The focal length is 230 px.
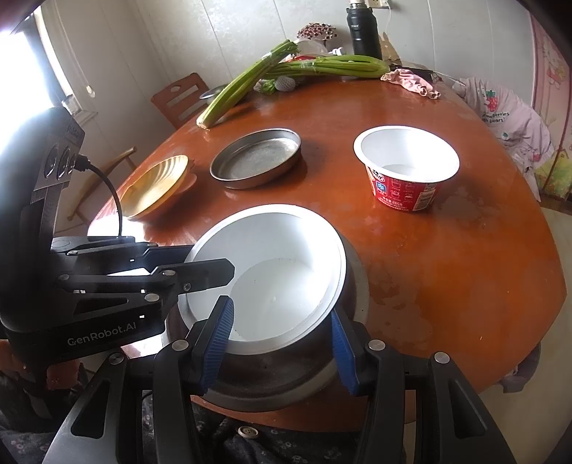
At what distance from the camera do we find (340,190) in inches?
9.68

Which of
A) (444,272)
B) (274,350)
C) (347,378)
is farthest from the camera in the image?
(444,272)

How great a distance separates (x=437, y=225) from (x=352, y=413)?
0.181m

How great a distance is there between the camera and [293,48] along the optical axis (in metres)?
0.532

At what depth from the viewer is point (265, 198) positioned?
267 mm

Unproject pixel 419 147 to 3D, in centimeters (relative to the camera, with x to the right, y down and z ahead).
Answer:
(15.0, -9.7, 21.1)

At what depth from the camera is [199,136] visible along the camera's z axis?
0.501 meters

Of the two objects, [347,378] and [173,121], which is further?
[173,121]

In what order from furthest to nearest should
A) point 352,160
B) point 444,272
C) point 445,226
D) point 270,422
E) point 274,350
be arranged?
point 352,160 > point 445,226 > point 444,272 > point 270,422 > point 274,350

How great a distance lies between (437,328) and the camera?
12.9cm

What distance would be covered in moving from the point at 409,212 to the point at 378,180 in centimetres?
4.9

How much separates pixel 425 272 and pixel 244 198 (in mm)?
218

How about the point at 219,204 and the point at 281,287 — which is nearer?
the point at 281,287

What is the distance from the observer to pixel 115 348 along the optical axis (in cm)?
6.1

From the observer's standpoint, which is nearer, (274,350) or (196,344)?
(196,344)

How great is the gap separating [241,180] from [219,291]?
15.2cm

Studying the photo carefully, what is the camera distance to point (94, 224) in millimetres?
391

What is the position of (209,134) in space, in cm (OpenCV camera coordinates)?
(-18.0, -23.3, 48.1)

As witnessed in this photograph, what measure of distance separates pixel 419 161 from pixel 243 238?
0.212m

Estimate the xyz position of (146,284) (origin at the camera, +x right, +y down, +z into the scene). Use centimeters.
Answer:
(-6.6, 2.4, 9.1)

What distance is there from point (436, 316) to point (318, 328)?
0.346 feet

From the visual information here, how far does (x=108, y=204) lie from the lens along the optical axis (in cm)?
42.6

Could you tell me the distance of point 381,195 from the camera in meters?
0.208
